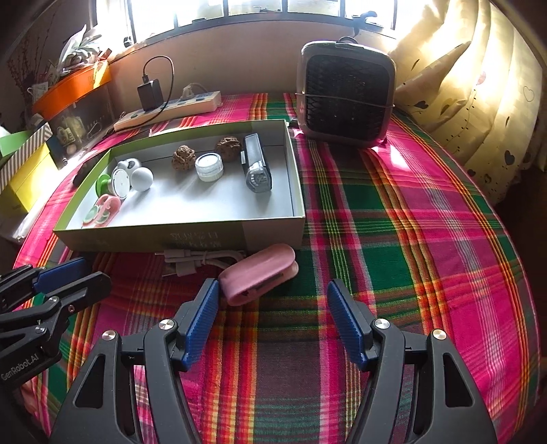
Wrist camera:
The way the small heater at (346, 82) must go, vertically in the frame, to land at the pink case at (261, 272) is down.
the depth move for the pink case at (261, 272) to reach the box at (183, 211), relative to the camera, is farther
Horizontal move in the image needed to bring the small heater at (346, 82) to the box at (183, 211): left.
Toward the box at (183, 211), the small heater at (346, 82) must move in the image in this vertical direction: down.
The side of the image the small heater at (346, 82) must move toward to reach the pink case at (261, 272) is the left.
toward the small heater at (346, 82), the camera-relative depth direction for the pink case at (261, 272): farther
